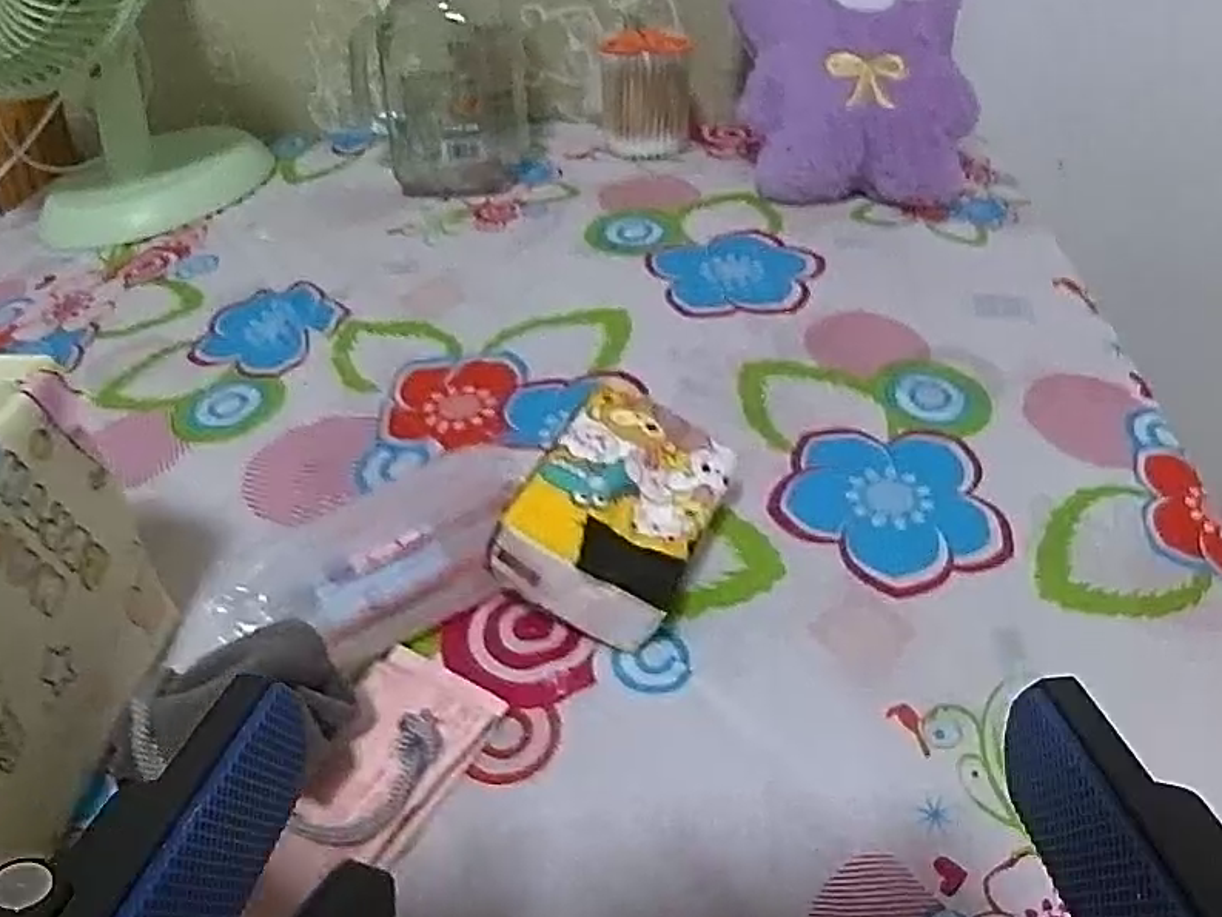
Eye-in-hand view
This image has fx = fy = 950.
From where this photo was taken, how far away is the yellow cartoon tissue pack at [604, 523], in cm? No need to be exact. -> Approx. 26 cm
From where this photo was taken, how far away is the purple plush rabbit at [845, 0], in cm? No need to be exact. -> Approx. 48 cm
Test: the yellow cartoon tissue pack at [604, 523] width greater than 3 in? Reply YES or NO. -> NO
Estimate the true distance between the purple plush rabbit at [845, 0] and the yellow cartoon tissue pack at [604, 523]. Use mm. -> Approx. 368 mm
